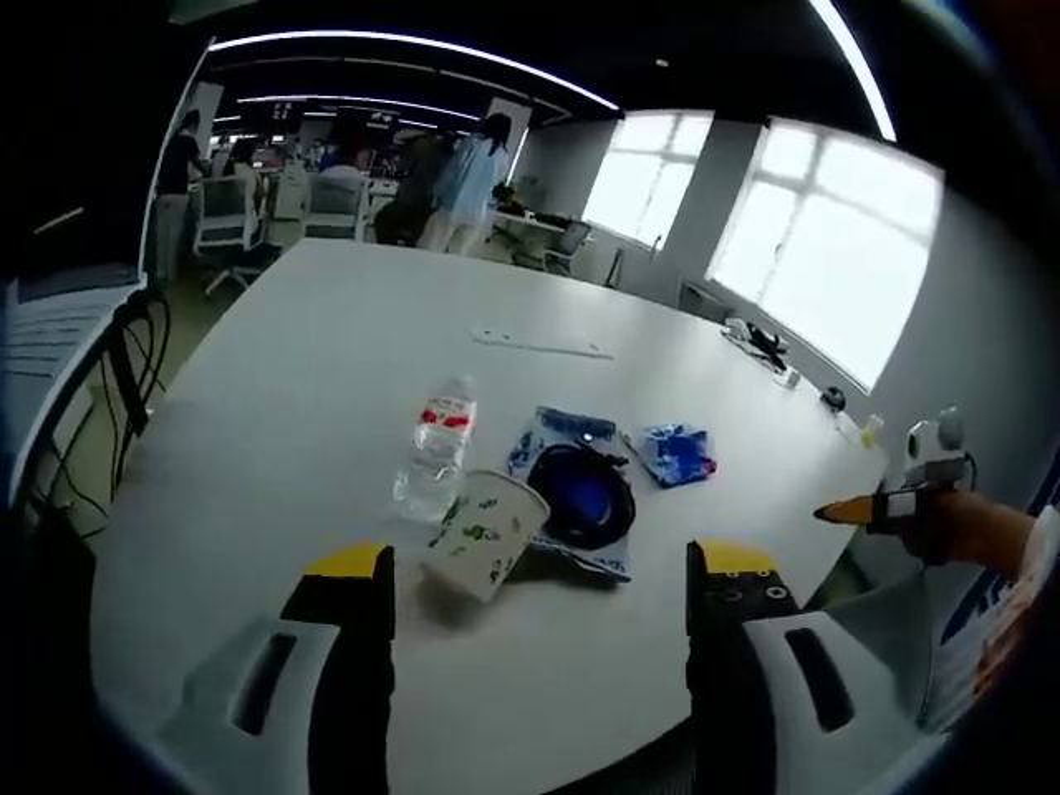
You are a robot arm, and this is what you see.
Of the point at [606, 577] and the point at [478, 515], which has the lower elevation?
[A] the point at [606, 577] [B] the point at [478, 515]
[A] the point at [606, 577]
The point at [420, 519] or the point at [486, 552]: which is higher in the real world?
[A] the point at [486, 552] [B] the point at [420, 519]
[A] the point at [486, 552]
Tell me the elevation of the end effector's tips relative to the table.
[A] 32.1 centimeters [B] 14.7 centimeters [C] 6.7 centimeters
[B] 14.7 centimeters
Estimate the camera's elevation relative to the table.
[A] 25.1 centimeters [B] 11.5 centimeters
[A] 25.1 centimeters
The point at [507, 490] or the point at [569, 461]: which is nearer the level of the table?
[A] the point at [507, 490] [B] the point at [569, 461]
[B] the point at [569, 461]
